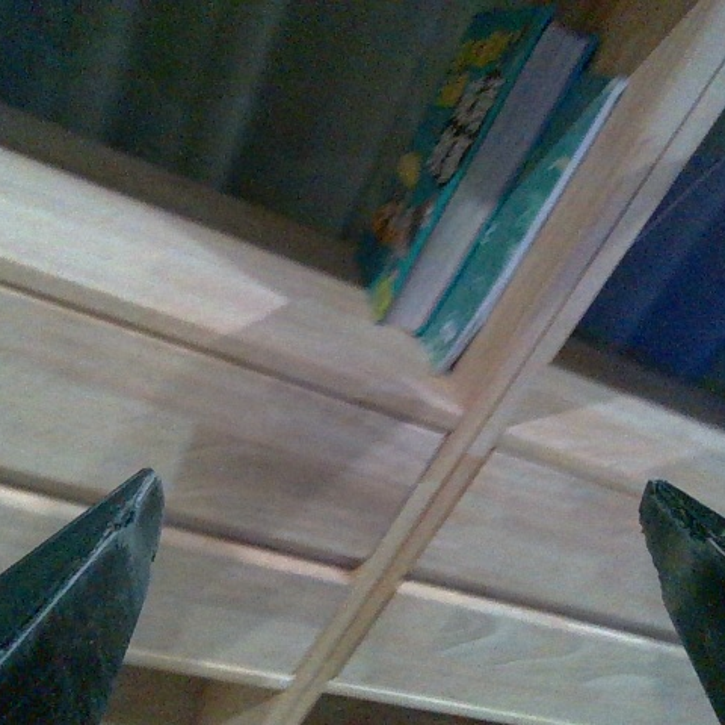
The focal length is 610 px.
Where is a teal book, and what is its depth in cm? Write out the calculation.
Position in the image: (479, 283)
Opposite edges: (432, 361), (602, 78)
Size in the image = sqrt((602 - 432)^2 + (361 - 78)^2) = 330 px
Real size ≈ 22.1 cm
Depth = focal length * real size / size in the image = 610 * 22.1 / 330 = 40.9 cm
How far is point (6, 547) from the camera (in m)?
0.440
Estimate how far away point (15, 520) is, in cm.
42.7
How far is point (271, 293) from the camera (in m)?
0.455
